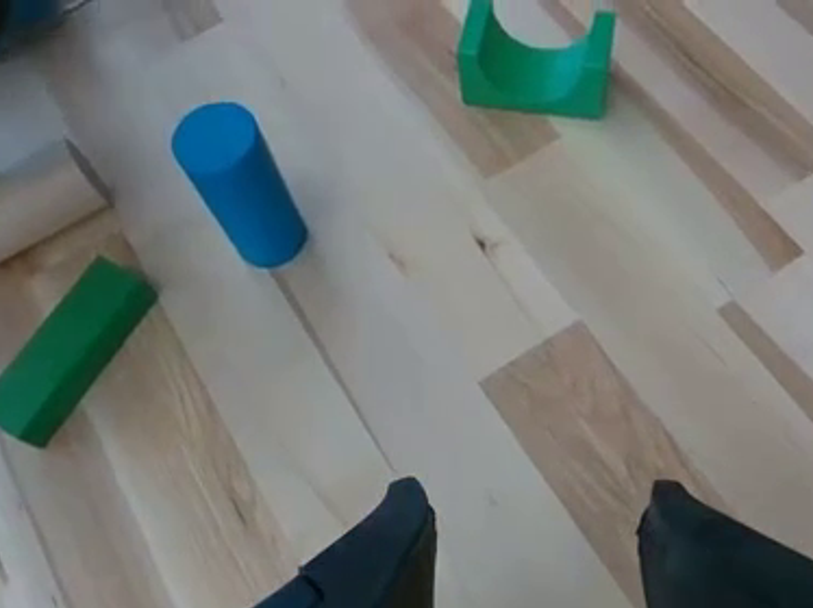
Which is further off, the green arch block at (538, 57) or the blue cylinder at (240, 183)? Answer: The more distant is the green arch block.
